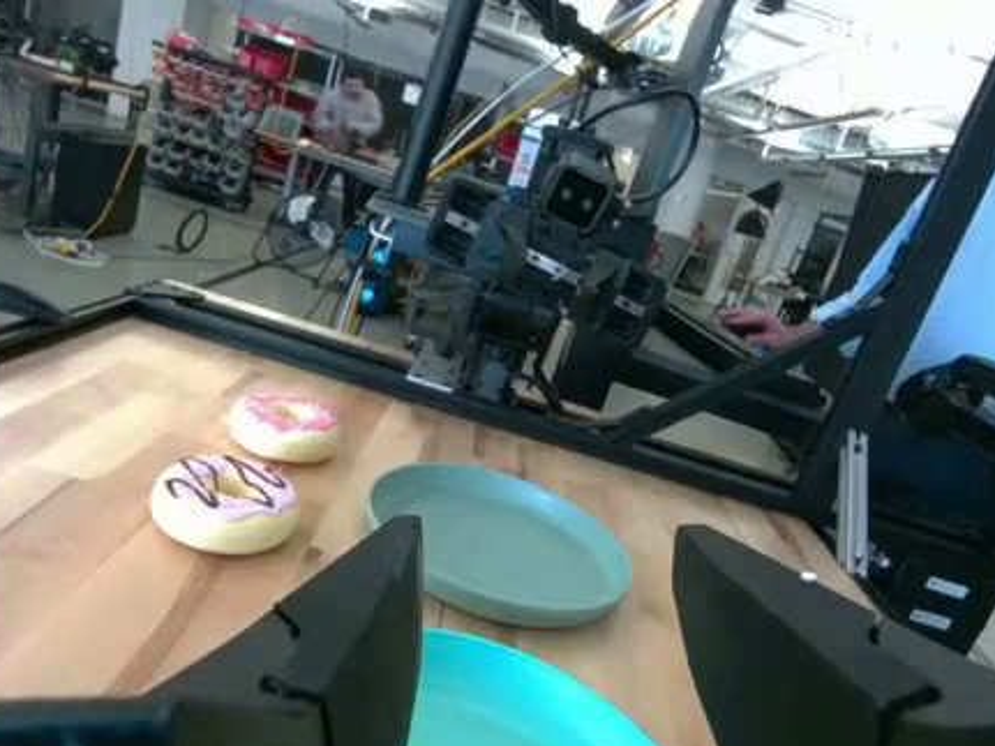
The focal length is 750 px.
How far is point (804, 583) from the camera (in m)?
0.085
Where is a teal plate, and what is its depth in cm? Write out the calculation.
Pixel: (527, 567)
Opposite edges: (367, 503), (627, 590)
Size in pixels = √((627 − 367)² + (590 − 503)²) = 274 px
Real size ≈ 18.1 cm
Depth = focal length × real size / size in pixels = 750 × 18.1 / 274 = 49.5 cm
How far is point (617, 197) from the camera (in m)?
0.581
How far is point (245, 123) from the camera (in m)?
4.258
